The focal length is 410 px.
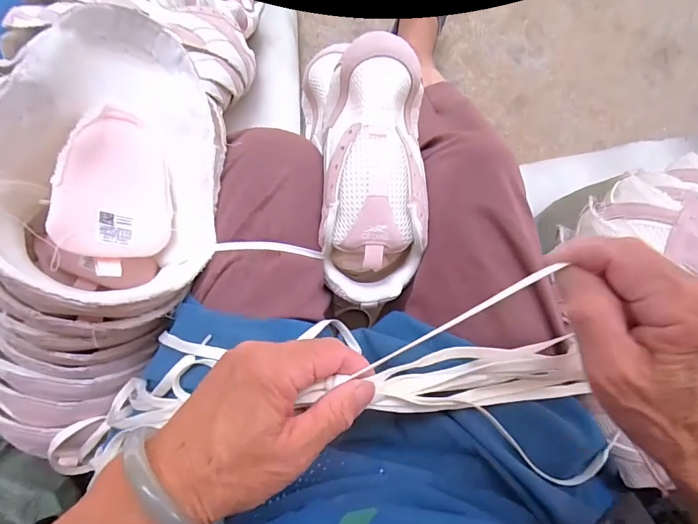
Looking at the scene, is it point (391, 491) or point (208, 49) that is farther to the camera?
point (208, 49)

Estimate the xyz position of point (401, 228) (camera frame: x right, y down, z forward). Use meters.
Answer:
(0.045, -0.028, 0.340)

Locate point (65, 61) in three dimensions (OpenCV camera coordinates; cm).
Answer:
(-18.5, -13.2, 28.3)

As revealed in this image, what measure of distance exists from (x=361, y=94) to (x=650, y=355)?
0.267 meters

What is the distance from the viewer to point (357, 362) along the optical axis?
240 mm

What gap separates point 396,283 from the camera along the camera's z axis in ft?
1.203

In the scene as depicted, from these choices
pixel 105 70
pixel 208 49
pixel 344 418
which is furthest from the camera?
pixel 208 49

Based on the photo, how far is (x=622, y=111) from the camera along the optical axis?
0.743 m

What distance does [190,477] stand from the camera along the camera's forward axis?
0.610 feet

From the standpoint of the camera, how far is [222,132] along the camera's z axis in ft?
1.141

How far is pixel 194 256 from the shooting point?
0.332m

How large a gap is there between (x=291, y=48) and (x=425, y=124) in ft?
1.246

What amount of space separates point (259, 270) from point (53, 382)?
0.192 metres

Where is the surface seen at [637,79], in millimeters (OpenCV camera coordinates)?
(550, -346, 749)

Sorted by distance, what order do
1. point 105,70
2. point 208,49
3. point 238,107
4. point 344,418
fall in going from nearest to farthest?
point 344,418 < point 105,70 < point 208,49 < point 238,107

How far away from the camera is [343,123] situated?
35.1 cm

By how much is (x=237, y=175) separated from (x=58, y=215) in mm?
121

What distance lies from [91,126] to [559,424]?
1.334 ft

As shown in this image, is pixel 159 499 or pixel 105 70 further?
pixel 105 70

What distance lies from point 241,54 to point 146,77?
1.116 feet

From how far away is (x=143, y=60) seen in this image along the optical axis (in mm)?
331

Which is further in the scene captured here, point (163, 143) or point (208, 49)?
point (208, 49)

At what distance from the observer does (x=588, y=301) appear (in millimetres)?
186
